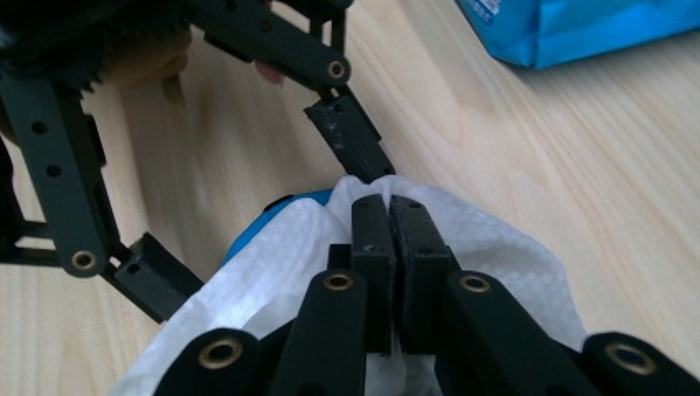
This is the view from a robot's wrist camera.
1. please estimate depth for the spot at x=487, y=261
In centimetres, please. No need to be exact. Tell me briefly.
The distance between the lens and the spot at x=487, y=261 is 8 centimetres.
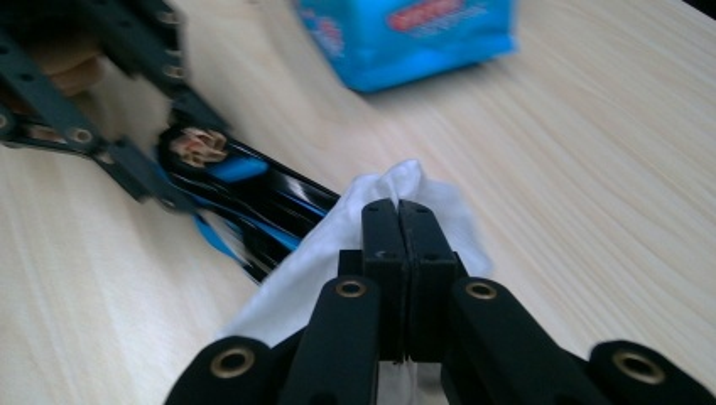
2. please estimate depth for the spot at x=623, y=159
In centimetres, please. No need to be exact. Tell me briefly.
The distance between the lens and the spot at x=623, y=159 is 23 centimetres.
